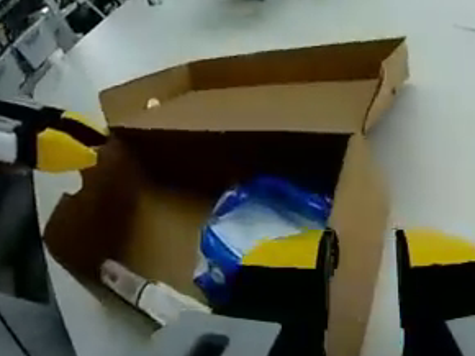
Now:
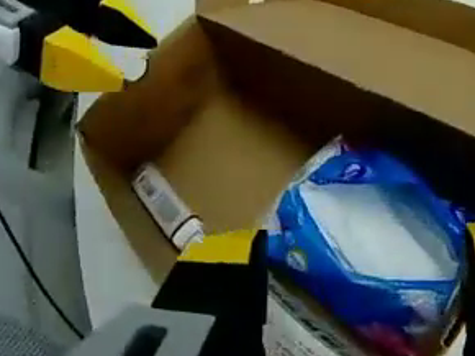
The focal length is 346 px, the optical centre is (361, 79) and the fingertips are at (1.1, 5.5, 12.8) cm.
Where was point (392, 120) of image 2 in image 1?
[255, 149]
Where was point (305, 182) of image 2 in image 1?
[212, 219]
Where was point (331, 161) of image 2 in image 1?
[228, 199]
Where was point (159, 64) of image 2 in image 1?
[96, 172]
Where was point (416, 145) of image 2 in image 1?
[278, 160]
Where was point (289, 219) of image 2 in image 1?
[207, 248]
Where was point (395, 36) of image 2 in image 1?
[261, 93]
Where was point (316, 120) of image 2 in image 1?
[213, 177]
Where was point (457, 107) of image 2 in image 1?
[297, 119]
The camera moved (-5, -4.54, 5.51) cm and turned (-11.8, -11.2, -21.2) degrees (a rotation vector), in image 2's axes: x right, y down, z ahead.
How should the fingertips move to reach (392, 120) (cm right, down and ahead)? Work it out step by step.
Match in image 1: (255, 149)
Lens distortion: small
Without the rotation = (255, 149) rotated by (11.8, 11.2, 21.2) degrees = (321, 48)
Shift in y = 48 - 120 = -72 px
Pixels from centre = 48 - 79 = -31 px
Depth = (focal length * move down - pixels from centre * move ahead) / shift = (346 * (-4.54) - (-31) * 5.51) / (-72) = (-1570.84 - (-170.81)) / (-72) = -1400.03 / (-72) = 19.4 cm
Right of the camera = (x - centre x) * depth / focal length = (392 - 361) * 19.4 / 346 = 1.7 cm
Down from the camera = (y - centre y) * depth / focal length = (120 - 79) * 19.4 / 346 = 2.3 cm
From the fingertips = (right, down, depth) - fingertips = (1.7, 2.3, 19.4) - (1.1, 5.5, 12.8) = (0.6, -3.2, 6.6) cm
Between the fingers? no
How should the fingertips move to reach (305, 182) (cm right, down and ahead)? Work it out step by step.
Match in image 1: (212, 219)
Lens distortion: large, but it has little effect on this depth
Without the rotation = (212, 219) rotated by (11.8, 11.2, 21.2) degrees = (267, 93)
Shift in y = 93 - 182 = -89 px
Pixels from centre = 93 - 79 = 14 px
Depth = (focal length * move down - pixels from centre * move ahead) / shift = (346 * (-4.54) - 14 * 5.51) / (-89) = (-1570.84 - 77.14) / (-89) = -1647.98 / (-89) = 18.5 cm
Right of the camera ~ -3.1 cm
Down from the camera ~ 5.8 cm
From the fingertips = (right, down, depth) - fingertips = (-3.1, 5.8, 18.5) - (1.1, 5.5, 12.8) = (-4.2, 0.3, 5.7) cm
Between the fingers? no
